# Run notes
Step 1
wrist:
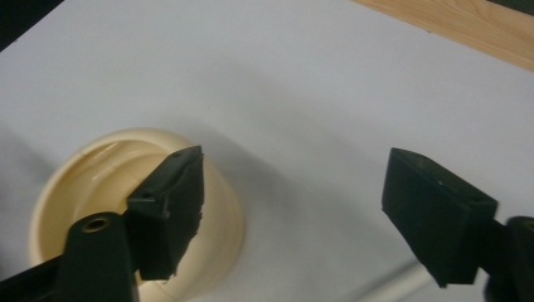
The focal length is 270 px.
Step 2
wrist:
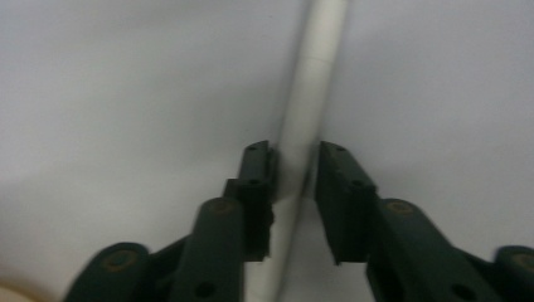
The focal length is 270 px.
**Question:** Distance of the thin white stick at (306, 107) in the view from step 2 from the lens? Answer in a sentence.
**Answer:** The image puts the thin white stick at (306, 107) in the view from step 2 at a depth of 4 inches.

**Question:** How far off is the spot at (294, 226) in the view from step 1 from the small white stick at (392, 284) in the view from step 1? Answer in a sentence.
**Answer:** The actual distance between the small white stick at (392, 284) in the view from step 1 and the spot at (294, 226) in the view from step 1 is close to 3 inches.

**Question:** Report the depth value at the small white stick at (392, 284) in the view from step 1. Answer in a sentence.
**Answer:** The camera is separated from the small white stick at (392, 284) in the view from step 1 by 8 inches.

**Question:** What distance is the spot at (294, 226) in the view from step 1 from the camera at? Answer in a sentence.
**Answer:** From where the picture was taken, the spot at (294, 226) in the view from step 1 is about 9 inches away.

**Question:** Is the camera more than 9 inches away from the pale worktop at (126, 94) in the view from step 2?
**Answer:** No.

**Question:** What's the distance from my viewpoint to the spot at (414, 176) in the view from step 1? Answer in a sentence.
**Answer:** Looking through the camera, the spot at (414, 176) in the view from step 1 is about 3 inches away.

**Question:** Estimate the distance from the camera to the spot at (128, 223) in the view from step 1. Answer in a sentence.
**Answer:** The camera is separated from the spot at (128, 223) in the view from step 1 by 3 inches.

